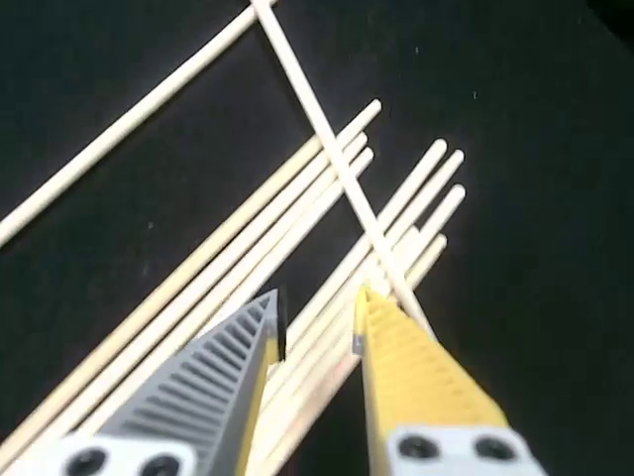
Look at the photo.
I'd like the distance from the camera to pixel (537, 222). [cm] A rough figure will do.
20 cm.

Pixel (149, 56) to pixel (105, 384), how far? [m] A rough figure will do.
0.12 m.

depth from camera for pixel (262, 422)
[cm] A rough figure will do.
16 cm.

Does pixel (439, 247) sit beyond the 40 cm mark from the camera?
No.

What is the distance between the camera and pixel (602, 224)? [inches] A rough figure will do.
8 in.

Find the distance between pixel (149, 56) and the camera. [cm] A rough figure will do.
18 cm.

